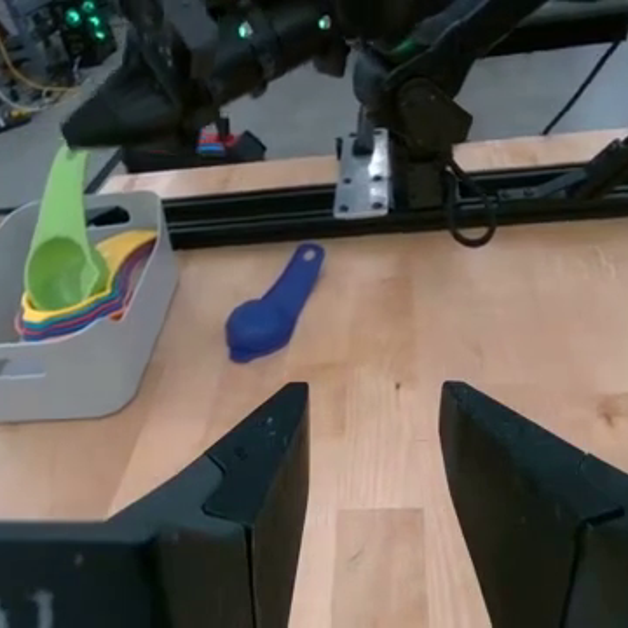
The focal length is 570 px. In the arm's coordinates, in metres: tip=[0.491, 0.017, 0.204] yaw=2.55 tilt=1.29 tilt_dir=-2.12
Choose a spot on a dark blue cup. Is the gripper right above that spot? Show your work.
Dark blue cup: at (271, 314)
Spot straight below the gripper: below the image
Error right in the image ≈ -0.074 m
Error up in the image ≈ 0.272 m
Image right, in the arm's axes = (cos(yaw), sin(yaw)) = (cos(2.55), sin(2.55)) = (-0.830, 0.558)
Image up, in the arm's axes = (-sin(yaw), cos(yaw)) = (-0.558, -0.830)
Move = error right × image right + error up × image up = -0.074 × (-0.830, 0.558) + 0.272 × (-0.558, -0.830) = (-0.090, -0.267) m
Target = tip + move = (0.491, 0.017) + (-0.090, -0.267) = (0.401, -0.250) m
Length of the move = √((-0.090)² + (-0.267)²) = 0.282 m
Lined up (within 0.02 m)? 0.282 ≥ 0.02, so no
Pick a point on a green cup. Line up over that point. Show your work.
Green cup: at (61, 262)
Spot straight below the gripper: below the image
Error right in the image ≈ -0.211 m
Error up in the image ≈ 0.266 m
Image right, in the arm's axes = (cos(yaw), sin(yaw)) = (cos(2.55), sin(2.55)) = (-0.830, 0.558)
Image up, in the arm's axes = (-sin(yaw), cos(yaw)) = (-0.558, -0.830)
Move = error right × image right + error up × image up = -0.211 × (-0.830, 0.558) + 0.266 × (-0.558, -0.830) = (0.027, -0.339) m
Target = tip + move = (0.491, 0.017) + (0.027, -0.339) = (0.518, -0.322) m
Length of the move = √(0.027² + (-0.339)²) = 0.340 m
Lined up before moving (within 0.02 m)? 0.340 ≥ 0.02, so no
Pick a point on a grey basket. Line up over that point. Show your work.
Grey basket: at (21, 356)
Spot straight below the gripper: below the image
Error right in the image ≈ -0.218 m
Error up in the image ≈ 0.192 m
Image right, in the arm's axes = (cos(yaw), sin(yaw)) = (cos(2.55), sin(2.55)) = (-0.830, 0.558)
Image up, in the arm's axes = (-sin(yaw), cos(yaw)) = (-0.558, -0.830)
Move = error right × image right + error up × image up = -0.218 × (-0.830, 0.558) + 0.192 × (-0.558, -0.830) = (0.074, -0.281) m
Target = tip + move = (0.491, 0.017) + (0.074, -0.281) = (0.565, -0.264) m
Length of the move = √(0.074² + (-0.281)²) = 0.291 m
Lined up before moving (within 0.02 m)? 0.291 ≥ 0.02, so no
